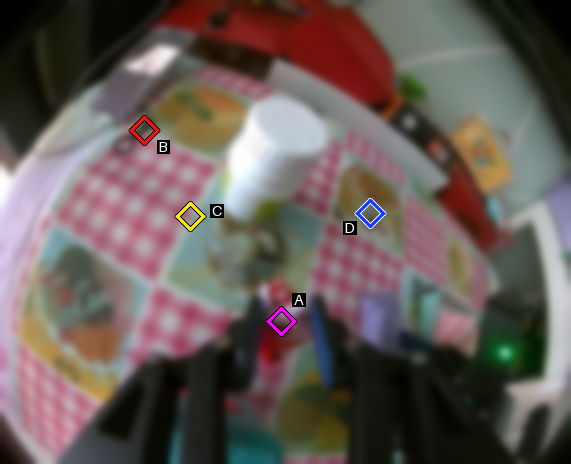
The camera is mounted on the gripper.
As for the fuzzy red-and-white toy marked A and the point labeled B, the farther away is the point labeled B.
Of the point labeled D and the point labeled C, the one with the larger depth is the point labeled D.
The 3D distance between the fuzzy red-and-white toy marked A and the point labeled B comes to 9in.
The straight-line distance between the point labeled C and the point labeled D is 8in.
